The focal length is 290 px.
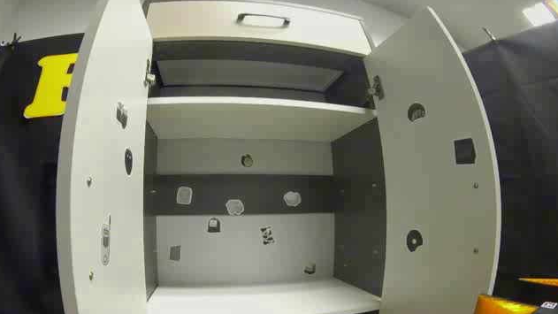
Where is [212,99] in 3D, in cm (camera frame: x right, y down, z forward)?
(-12.6, -13.2, 54.2)

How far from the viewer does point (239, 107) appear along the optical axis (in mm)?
576

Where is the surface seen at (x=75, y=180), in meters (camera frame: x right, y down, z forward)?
(-0.164, 0.016, 0.187)

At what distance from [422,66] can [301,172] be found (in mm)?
489

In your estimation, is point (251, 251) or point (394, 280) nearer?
point (394, 280)

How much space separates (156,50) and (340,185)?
0.605 m

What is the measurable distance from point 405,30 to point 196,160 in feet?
2.046

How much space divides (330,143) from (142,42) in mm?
599

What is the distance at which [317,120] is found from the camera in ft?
2.169

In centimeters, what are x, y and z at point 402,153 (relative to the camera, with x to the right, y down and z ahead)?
(22.7, -1.6, 48.4)

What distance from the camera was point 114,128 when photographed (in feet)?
0.970

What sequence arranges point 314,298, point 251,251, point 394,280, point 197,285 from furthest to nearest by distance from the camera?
point 251,251
point 197,285
point 314,298
point 394,280

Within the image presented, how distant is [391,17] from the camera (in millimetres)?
1398

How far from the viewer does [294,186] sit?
78.8 centimetres

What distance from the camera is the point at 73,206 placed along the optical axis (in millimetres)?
178

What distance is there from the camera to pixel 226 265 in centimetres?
68.3

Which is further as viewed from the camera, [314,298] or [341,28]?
[341,28]

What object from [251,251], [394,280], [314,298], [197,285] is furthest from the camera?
[251,251]

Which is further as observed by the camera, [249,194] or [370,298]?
[249,194]

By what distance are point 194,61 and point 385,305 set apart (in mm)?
745

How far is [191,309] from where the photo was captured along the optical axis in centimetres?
43.0

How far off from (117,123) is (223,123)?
0.366 metres

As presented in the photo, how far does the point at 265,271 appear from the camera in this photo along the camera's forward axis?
2.313 ft
